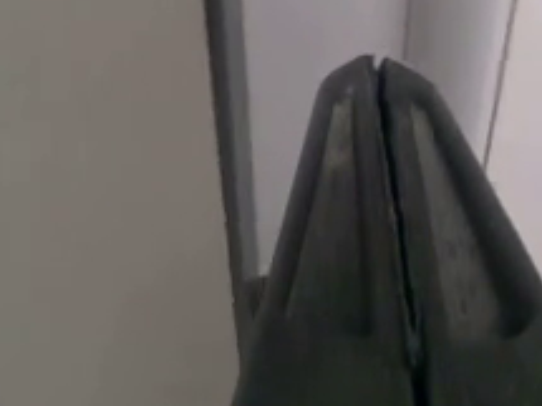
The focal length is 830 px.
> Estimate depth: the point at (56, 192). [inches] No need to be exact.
About 23 in.
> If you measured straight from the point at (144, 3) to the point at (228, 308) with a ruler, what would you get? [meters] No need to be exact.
About 0.29 m, straight-line.
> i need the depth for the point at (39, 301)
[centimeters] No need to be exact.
Looks like 68 cm.
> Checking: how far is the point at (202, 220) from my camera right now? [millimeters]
607 mm or so.
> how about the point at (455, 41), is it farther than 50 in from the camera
no
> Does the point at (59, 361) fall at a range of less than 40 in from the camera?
yes
